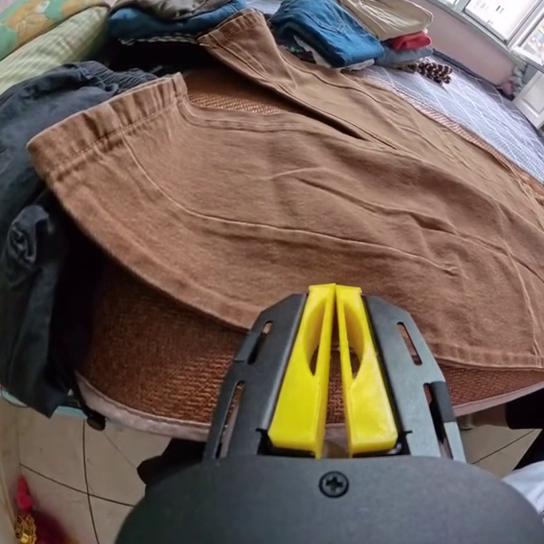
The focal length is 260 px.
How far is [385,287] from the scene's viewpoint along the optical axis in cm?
28.0

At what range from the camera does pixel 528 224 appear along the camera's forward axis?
44.1 cm

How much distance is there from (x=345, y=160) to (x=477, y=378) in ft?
1.279

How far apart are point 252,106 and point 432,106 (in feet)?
2.656

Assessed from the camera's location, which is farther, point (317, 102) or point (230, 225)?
point (317, 102)

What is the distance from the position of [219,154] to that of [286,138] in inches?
4.40

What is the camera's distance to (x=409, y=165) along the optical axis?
1.296 ft

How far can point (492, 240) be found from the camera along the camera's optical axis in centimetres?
37.7

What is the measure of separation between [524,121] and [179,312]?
352.0 cm

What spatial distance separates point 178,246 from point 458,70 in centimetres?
334.9

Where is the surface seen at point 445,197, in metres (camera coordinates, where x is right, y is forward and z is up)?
(0.318, 0.395, 0.149)

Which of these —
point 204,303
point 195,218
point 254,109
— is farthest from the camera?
point 254,109

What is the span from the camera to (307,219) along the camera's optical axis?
1.008 ft

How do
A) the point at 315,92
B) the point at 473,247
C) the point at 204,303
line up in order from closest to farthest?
the point at 204,303 → the point at 473,247 → the point at 315,92

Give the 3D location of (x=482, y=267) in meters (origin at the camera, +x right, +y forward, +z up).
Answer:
(0.353, 0.334, 0.012)

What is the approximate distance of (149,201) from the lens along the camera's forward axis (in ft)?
0.807

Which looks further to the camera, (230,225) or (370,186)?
(370,186)

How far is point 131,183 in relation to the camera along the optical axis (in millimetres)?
234

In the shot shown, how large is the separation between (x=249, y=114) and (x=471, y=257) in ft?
1.505

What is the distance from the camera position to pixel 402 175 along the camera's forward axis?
0.385 m

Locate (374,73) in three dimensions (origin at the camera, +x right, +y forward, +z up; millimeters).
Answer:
(338, 753, 767)

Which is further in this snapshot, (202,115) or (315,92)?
(315,92)

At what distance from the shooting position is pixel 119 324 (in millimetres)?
242
